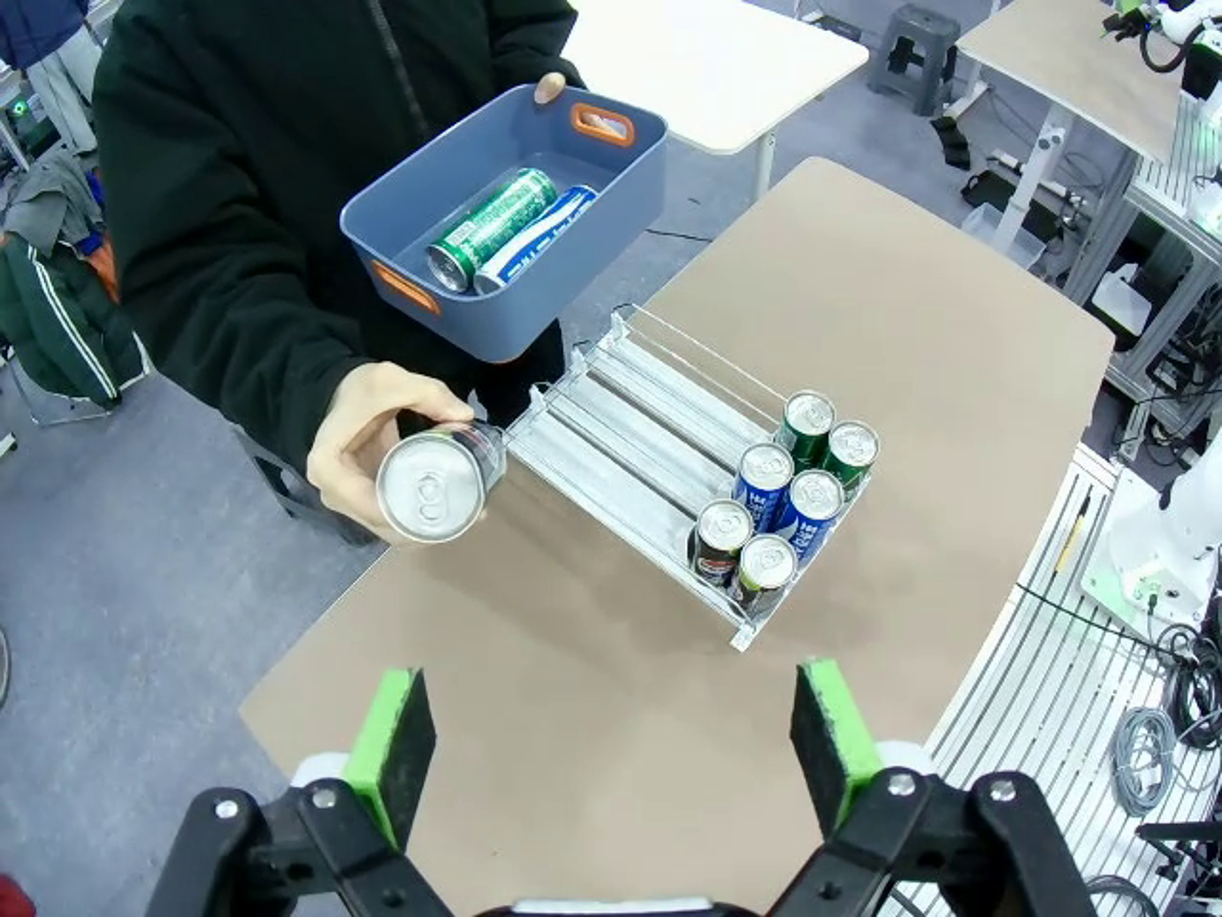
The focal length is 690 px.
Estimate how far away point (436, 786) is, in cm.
63.1
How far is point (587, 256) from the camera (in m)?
0.569
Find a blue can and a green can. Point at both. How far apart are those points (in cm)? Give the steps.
Blue can: pixel (766, 469), depth ~ 62.8 cm
Green can: pixel (808, 421), depth ~ 65.2 cm
Difference in the image plane ~ 6.7 cm
Depth difference = 65.2 - 62.8 = 2.4 cm
Total distance = sqrt(difference in the image plane**2 + depth difference**2) = sqrt(6.7**2 + 2.4**2) = 7.1 cm
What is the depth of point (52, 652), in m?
1.545
